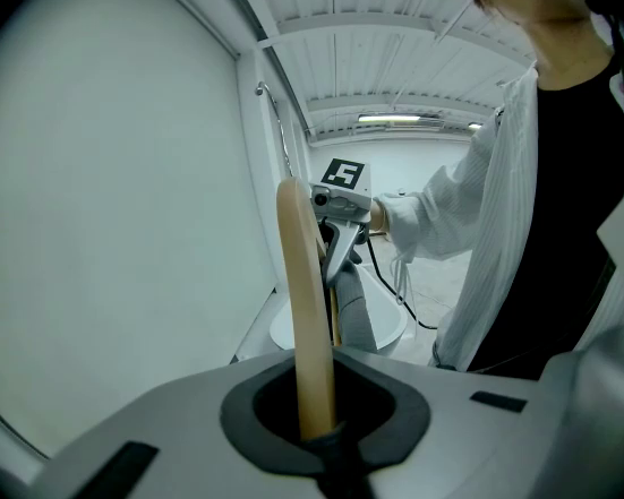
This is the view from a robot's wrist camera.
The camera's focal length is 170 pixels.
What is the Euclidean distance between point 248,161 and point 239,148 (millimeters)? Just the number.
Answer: 134
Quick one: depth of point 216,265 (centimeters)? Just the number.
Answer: 80.0
